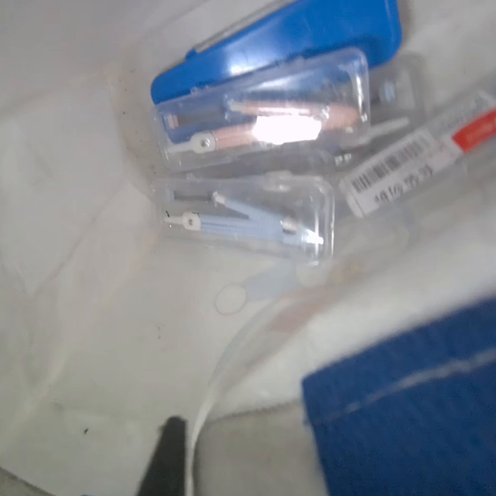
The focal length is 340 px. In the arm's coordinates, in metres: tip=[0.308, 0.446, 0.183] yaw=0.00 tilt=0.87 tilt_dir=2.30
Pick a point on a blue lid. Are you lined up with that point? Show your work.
Blue lid: at (300, 40)
Where the gripper would land if lowered straight down: (205, 440)
Error right in the image ≈ -0.002 m
Error up in the image ≈ 0.165 m
Image right, in the arm's axes = (cos(yaw), sin(yaw)) = (cos(0.00), sin(0.00)) = (1.000, 0.000)
Image up, in the arm's axes = (-sin(yaw), cos(yaw)) = (0.000, 1.000)
Move = error right · image right + error up · image up = -0.002 · (1.000, 0.000) + 0.165 · (0.000, 1.000) = (-0.002, 0.165) m
Target = tip + move = (0.308, 0.446) + (-0.002, 0.165) = (0.306, 0.611) m
Distance to move = √((-0.002)² + 0.165²) = 0.165 m
Lined up (within 0.02 m)? 0.165 ≥ 0.02, so no
